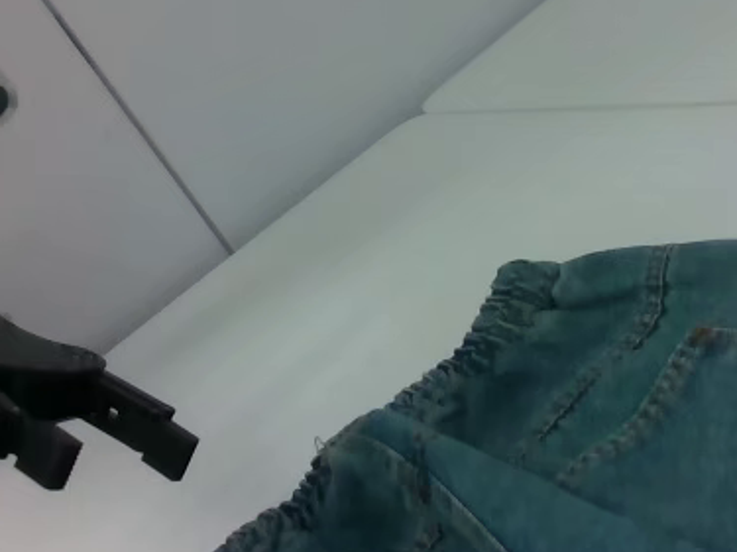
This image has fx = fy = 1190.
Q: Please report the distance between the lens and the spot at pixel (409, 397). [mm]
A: about 555 millimetres
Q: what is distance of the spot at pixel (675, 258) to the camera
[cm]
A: about 52 centimetres
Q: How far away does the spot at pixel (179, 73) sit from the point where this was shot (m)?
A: about 0.94 metres
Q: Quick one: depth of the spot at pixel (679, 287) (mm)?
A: about 507 millimetres
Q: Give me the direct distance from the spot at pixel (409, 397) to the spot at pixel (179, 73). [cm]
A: about 47 centimetres
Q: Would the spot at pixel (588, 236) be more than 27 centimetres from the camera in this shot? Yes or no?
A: yes
